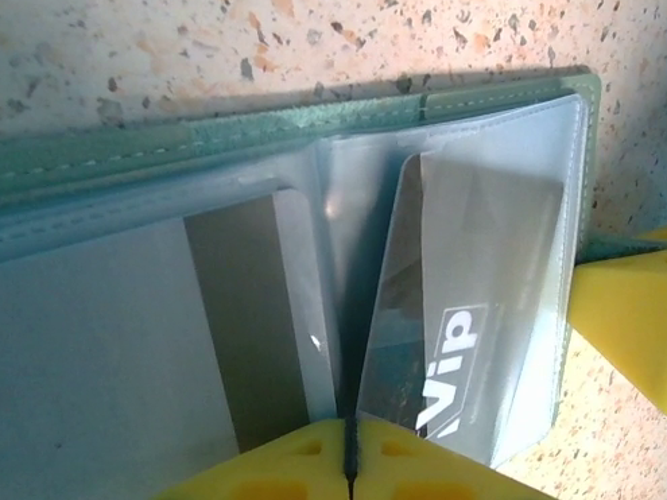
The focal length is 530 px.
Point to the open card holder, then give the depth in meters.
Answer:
(116, 163), 0.073 meters

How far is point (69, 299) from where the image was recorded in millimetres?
70

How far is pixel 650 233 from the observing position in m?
0.150

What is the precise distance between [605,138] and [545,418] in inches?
3.16

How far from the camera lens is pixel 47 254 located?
0.067m

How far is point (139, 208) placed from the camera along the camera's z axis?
0.072m

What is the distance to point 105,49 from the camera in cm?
6.9

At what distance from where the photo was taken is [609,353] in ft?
0.412

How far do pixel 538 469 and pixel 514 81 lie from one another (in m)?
0.128

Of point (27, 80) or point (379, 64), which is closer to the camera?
point (27, 80)

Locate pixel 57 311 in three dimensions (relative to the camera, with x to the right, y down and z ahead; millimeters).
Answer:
(-36, 8, 69)

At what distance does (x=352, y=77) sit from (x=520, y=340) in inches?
2.96

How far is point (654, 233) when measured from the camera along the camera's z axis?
0.148 m

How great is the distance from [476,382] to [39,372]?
8.7 centimetres

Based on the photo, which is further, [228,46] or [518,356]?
[518,356]

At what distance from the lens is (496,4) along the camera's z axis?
0.102 m

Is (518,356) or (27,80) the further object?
(518,356)

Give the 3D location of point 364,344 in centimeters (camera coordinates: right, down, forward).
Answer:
(0.6, 1.8, 10.0)
